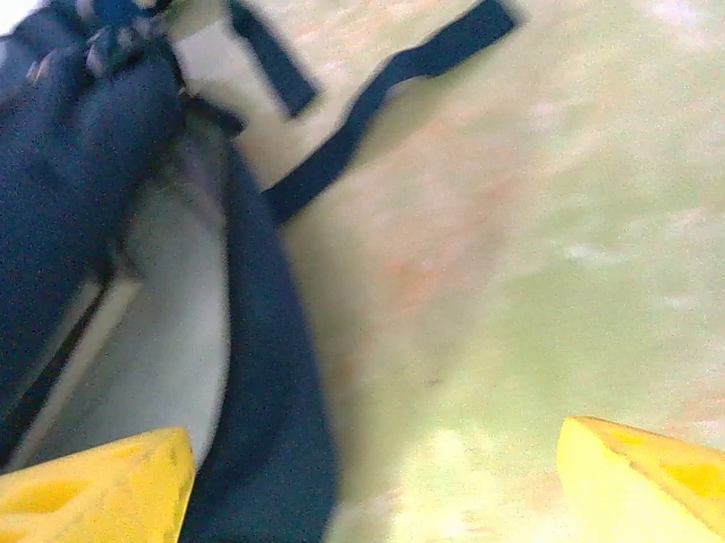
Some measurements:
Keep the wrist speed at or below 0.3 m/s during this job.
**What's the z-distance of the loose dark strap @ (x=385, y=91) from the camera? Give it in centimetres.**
21.8

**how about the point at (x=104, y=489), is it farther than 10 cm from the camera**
No.

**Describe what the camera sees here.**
A dark navy fabric item that looks like an open bag, with a pale interior and loose straps, fills the left side. It rests on a mottled surface of pale green, cream and reddish-brown. Two yellow gripper fingers show at the bottom corners.

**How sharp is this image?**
Blurry and grainy

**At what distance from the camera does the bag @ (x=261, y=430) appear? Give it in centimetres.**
15.9

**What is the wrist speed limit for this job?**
0.3 m/s

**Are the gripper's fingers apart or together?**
The gripper is open, with its fingers well apart.

